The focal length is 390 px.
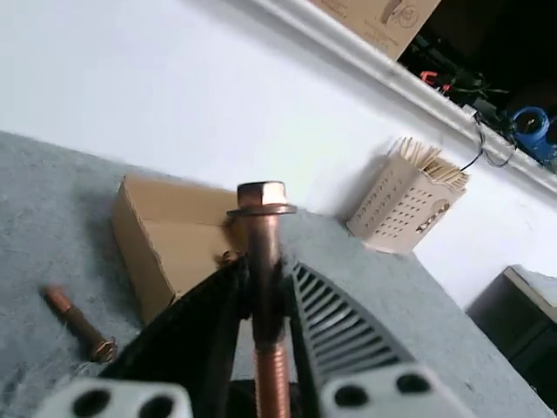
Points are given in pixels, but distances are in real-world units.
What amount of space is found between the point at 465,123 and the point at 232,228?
0.456 meters

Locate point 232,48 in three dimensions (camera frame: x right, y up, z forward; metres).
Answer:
(-0.054, 0.192, 0.466)

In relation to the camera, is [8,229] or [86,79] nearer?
[8,229]

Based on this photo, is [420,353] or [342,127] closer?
[420,353]

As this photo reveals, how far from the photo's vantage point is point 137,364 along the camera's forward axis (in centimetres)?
8.4

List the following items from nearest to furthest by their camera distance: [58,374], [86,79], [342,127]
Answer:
[58,374], [86,79], [342,127]

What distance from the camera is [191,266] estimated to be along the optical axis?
0.402 meters

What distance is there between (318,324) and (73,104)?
1.420ft

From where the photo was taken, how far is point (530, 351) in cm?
112.3

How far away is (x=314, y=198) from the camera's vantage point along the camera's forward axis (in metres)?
0.677

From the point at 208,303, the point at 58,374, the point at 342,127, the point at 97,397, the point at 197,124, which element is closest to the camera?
the point at 97,397

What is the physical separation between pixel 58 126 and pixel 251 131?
0.762 ft

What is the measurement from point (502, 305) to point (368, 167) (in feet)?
2.722

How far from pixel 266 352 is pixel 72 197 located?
1.107 ft

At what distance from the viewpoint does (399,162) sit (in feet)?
2.265

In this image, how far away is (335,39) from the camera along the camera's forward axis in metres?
0.496

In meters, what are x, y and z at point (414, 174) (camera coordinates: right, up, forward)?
(0.228, 0.060, 0.658)

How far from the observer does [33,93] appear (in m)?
0.409

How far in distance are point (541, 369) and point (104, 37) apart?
131.7cm

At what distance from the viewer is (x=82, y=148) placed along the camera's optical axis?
465mm

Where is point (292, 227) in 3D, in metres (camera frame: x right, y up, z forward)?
(0.022, -0.027, 0.610)

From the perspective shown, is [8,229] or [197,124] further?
[197,124]

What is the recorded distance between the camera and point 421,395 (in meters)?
0.074
